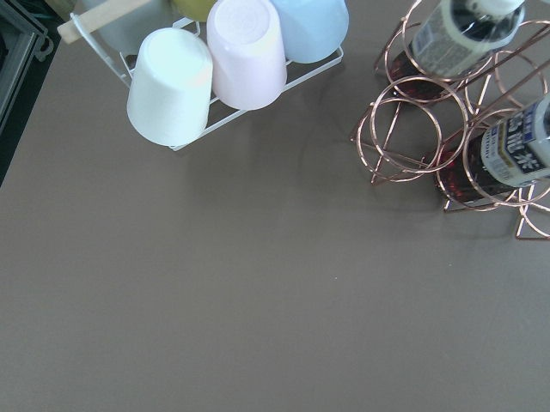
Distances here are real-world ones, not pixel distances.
distance between the spot at (402, 19) and the spot at (498, 35): 7.2 inches.
distance between the spot at (355, 162) and the spot at (347, 78): 4.0 inches.
distance between the spot at (379, 29) and the spot at (473, 94): 5.3 inches.
